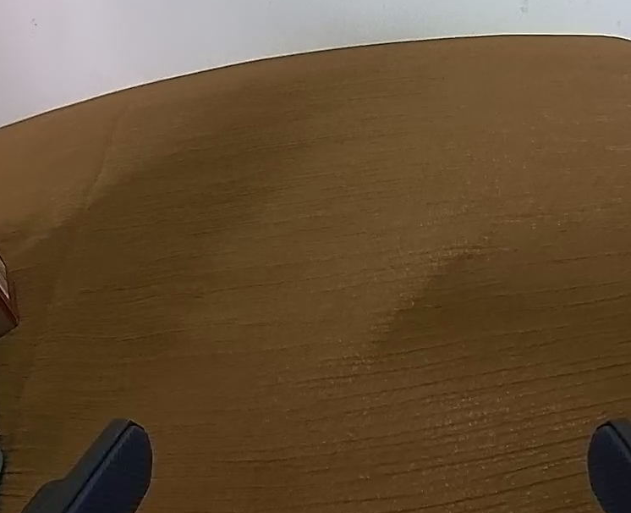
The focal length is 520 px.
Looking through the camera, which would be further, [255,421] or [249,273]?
[249,273]

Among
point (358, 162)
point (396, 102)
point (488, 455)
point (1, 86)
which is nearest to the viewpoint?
point (488, 455)

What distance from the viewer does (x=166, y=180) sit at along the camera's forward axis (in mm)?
276

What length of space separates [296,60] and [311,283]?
23.5cm

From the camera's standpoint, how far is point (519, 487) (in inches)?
5.08

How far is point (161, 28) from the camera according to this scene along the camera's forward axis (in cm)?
36.8

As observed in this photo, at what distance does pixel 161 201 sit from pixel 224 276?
0.075 m

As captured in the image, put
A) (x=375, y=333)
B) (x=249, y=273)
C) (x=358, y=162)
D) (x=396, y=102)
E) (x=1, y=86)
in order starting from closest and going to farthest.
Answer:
1. (x=375, y=333)
2. (x=249, y=273)
3. (x=358, y=162)
4. (x=396, y=102)
5. (x=1, y=86)

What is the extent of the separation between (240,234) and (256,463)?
0.363 ft

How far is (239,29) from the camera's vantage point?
0.367 metres

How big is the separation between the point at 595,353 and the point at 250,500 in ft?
0.401

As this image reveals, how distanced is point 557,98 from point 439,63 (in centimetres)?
8.9

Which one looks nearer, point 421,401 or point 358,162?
point 421,401

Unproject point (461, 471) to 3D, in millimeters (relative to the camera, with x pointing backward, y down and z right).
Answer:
(-136, 62, 41)

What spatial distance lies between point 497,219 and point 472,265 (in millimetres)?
31

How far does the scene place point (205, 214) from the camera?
0.809 ft

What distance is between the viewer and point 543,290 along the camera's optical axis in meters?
0.180

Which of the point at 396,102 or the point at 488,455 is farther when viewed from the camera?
the point at 396,102

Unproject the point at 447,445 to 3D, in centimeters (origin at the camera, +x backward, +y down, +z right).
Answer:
(-14.4, 5.6, 3.8)

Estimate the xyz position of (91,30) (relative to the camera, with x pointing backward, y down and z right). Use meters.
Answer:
(-0.368, -0.182, -0.187)

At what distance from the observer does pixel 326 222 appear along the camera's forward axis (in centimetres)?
22.8

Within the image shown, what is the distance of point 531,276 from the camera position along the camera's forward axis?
0.186 m

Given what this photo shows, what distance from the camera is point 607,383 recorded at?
146 mm
